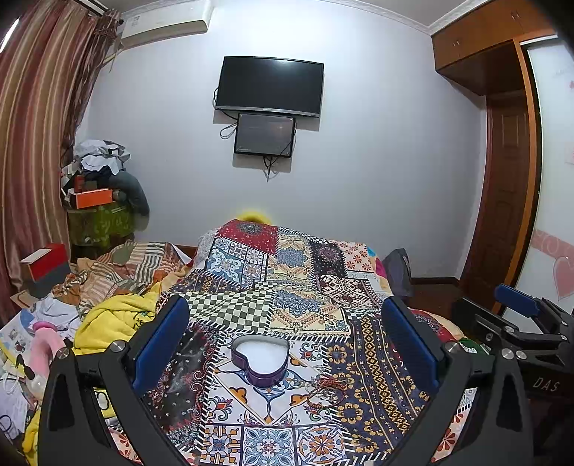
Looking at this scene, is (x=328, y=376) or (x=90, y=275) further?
(x=90, y=275)

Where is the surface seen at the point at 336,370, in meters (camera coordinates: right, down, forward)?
(0.089, 0.249, 0.354)

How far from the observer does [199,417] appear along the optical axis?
0.24 meters

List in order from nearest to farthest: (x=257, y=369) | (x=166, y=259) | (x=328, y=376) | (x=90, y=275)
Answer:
(x=257, y=369) < (x=328, y=376) < (x=90, y=275) < (x=166, y=259)

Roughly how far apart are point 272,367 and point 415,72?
7.278ft

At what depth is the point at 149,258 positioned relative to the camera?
992mm

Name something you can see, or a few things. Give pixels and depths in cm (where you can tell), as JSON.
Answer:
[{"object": "red-and-white box", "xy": [46, 265]}, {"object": "purple heart-shaped box", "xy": [261, 361], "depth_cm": 33.4}, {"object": "yellow cloth", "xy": [113, 320], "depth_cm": 40.0}, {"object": "patchwork bedspread", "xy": [303, 306], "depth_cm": 50.6}, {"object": "television", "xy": [269, 86], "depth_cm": 134.5}]

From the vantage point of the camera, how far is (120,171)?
50.48 inches

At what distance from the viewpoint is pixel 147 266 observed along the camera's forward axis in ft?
3.02

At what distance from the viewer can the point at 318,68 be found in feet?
4.31

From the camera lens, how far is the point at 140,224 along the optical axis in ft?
5.38

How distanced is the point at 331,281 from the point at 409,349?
76.2cm

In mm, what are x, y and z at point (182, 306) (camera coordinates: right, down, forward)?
(-52, 37, 102)

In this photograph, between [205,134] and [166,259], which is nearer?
[166,259]

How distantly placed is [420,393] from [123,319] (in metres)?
0.65

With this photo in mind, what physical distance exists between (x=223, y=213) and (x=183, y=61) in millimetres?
1307

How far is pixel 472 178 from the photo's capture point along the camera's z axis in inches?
65.33

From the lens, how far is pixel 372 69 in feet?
4.50
